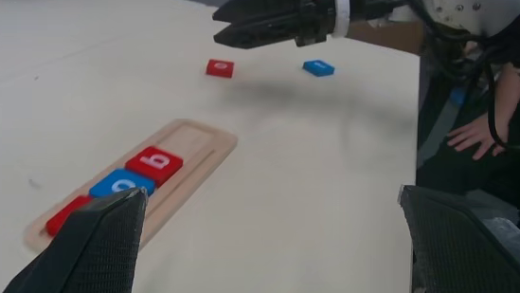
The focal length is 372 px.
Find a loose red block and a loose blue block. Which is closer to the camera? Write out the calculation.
Loose red block: pixel (220, 69), depth ≈ 39.4 cm
Loose blue block: pixel (318, 69), depth ≈ 43.8 cm
Depths: 39.4 < 43.8
Closer to the camera: loose red block
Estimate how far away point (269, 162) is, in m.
0.28
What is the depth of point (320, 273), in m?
0.20
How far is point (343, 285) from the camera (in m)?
0.19
